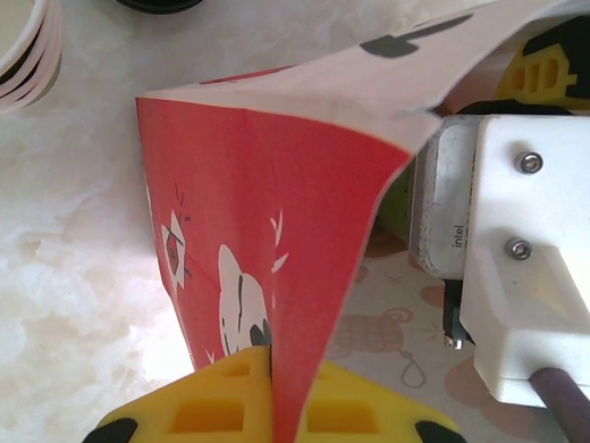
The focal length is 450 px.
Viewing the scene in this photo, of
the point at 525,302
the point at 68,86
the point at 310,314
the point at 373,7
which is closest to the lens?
the point at 310,314

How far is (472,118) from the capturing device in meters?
0.107

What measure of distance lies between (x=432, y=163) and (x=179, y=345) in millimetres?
256

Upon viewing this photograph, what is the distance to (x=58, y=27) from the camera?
0.155 meters

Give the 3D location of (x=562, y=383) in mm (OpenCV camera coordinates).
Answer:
(52, 31, 89)

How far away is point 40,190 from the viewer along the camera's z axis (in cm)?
26.5

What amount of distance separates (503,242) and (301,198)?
62 mm

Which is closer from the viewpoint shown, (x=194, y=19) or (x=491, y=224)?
(x=491, y=224)

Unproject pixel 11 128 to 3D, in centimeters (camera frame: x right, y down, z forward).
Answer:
(-16.9, -5.5, 25.4)

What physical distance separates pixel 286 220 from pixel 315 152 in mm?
17

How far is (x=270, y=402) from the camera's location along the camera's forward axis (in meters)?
0.071

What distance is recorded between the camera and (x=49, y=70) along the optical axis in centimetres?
16.0

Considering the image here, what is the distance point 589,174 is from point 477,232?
0.028m

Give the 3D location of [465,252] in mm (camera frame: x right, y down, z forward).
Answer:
(42, 8, 113)

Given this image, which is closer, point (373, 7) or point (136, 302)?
point (136, 302)

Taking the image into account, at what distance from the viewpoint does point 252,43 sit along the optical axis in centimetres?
30.1

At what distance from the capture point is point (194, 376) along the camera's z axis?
0.078 meters

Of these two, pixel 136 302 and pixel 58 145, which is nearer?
pixel 58 145

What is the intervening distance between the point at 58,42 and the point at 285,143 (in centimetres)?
13.5

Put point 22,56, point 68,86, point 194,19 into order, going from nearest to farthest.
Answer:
point 22,56 → point 68,86 → point 194,19

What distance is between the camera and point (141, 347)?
11.97 inches

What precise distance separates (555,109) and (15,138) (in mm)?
276

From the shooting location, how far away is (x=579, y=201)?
0.349 ft
